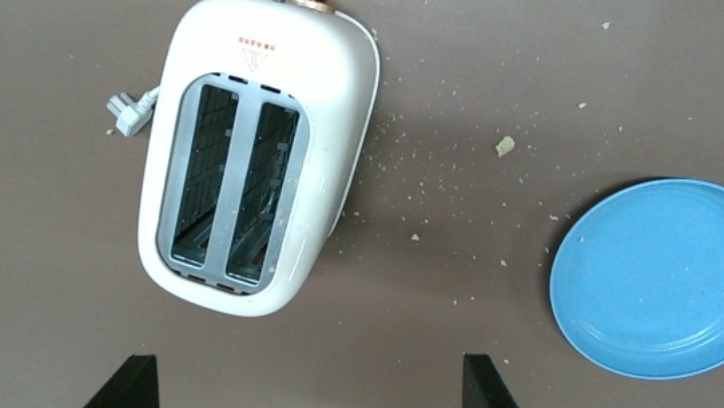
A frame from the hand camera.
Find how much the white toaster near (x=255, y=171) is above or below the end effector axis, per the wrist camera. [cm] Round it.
You need 4 cm up.
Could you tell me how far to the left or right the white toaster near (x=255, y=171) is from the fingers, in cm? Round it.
Something like 5 cm left.
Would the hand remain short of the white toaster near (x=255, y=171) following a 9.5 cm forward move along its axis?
yes
